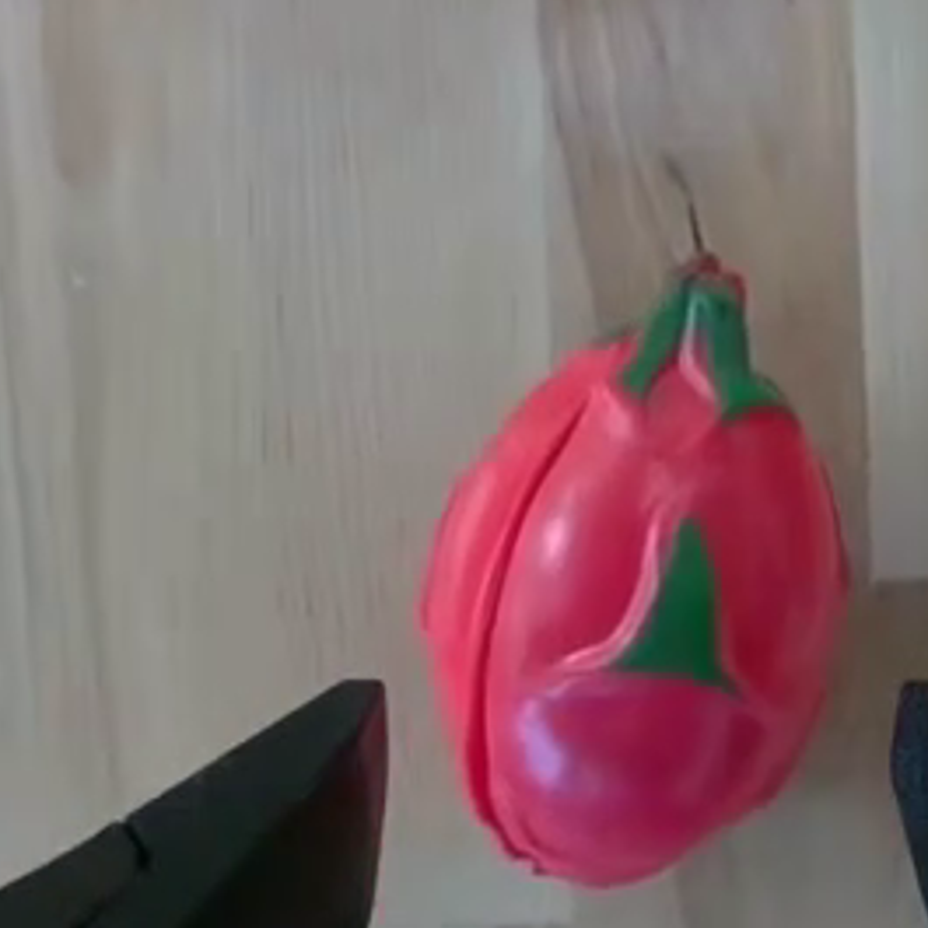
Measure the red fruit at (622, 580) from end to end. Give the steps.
Physical size ≈ 5.1 cm
Endpoints: (539, 387), (727, 824)
Size in pixels = √((727 − 539)² + (824 − 387)²) = 476 px
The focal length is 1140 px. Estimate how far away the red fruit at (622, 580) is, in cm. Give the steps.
Distance from the camera = focal length × physical size / size in pixels = 1140 × 5.1 / 476 = 12.2 cm
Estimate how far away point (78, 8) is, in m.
0.15
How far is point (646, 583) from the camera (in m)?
0.11
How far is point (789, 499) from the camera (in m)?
0.12
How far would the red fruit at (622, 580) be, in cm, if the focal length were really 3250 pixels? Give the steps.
Distance from the camera = focal length × physical size / size in pixels = 3250 × 5.1 / 476 = 34.8 cm
